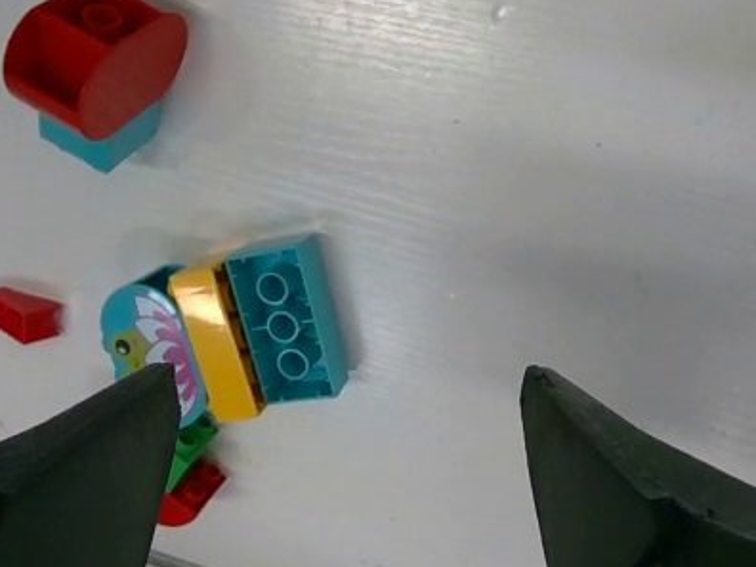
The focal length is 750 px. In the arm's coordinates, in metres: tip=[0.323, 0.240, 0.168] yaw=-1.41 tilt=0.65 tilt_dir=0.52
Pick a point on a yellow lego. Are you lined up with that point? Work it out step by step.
Yellow lego: at (199, 289)
Going straight down, the gripper lands at: (463, 237)
Error right in the picture ≈ -0.096 m
Error up in the picture ≈ -0.020 m
Picture right, in the arm's axes = (cos(yaw), sin(yaw)) = (cos(-1.41), sin(-1.41)) = (0.160, -0.987)
Picture up, in the arm's axes = (-sin(yaw), cos(yaw)) = (0.987, 0.160)
Move = error right · picture right + error up · picture up = -0.096 · (0.160, -0.987) + (-0.020) · (0.987, 0.160) = (-0.035, 0.092) m
Target = tip + move = (0.323, 0.240) + (-0.035, 0.092) = (0.288, 0.332) m
Distance to move = √((-0.035)² + 0.092²) = 0.098 m
Lined up (within 0.02 m)? 0.098 ≥ 0.02, so no
